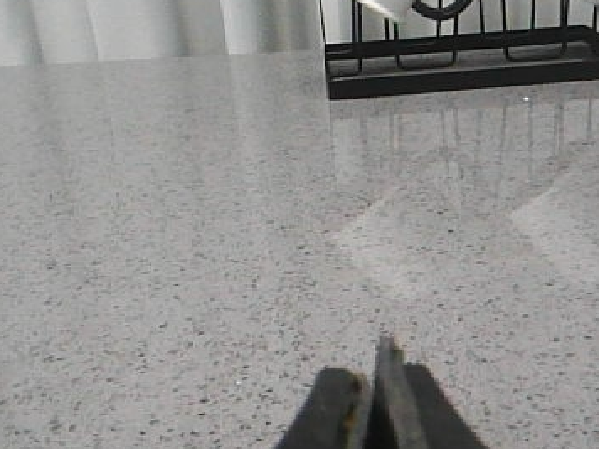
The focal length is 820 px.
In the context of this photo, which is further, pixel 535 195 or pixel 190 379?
pixel 535 195

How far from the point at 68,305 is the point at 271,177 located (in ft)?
0.499

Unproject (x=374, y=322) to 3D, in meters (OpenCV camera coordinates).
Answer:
(0.028, 0.036, 0.304)

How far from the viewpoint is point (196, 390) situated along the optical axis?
27.5 centimetres

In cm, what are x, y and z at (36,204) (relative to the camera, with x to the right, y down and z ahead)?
(-13.9, -1.1, 45.3)

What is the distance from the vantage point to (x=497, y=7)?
733 mm

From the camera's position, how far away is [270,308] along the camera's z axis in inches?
12.67

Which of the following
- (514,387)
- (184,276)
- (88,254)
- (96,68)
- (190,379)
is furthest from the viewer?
(96,68)

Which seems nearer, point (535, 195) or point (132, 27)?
point (535, 195)

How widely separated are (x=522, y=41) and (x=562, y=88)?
0.135m

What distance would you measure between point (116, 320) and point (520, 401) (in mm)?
158

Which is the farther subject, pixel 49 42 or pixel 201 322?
pixel 49 42

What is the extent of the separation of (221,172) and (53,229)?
100 millimetres

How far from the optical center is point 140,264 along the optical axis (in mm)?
370

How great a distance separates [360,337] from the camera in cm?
29.6

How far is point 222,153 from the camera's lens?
50.3 centimetres

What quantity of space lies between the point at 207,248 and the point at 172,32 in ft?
1.474

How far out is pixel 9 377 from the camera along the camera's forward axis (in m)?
0.296

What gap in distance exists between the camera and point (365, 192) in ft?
1.393

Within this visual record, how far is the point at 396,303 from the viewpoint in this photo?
12.44 inches

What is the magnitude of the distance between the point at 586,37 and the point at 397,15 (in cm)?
22.1

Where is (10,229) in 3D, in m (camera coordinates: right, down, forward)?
(-0.142, 0.003, 0.424)

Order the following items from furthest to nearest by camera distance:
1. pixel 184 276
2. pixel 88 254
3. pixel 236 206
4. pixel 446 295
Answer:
pixel 236 206 > pixel 88 254 > pixel 184 276 > pixel 446 295
